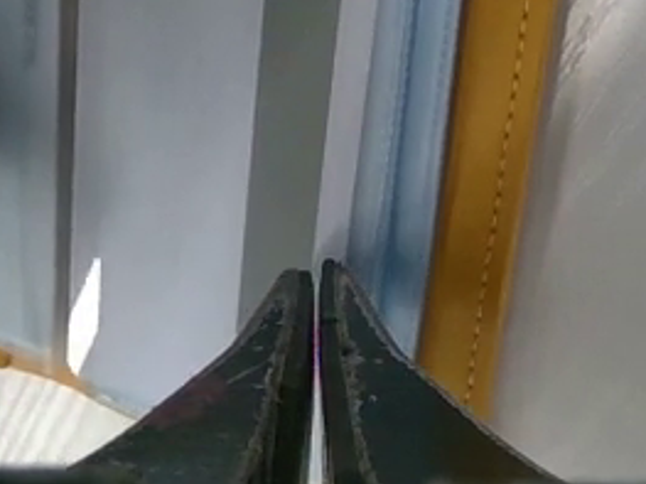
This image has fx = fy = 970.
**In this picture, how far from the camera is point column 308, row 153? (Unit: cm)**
about 15.3 centimeters

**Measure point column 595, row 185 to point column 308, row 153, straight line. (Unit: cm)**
about 4.5 centimeters

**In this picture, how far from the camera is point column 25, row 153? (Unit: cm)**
about 18.2 centimeters

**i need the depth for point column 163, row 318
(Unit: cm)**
about 17.7 centimeters

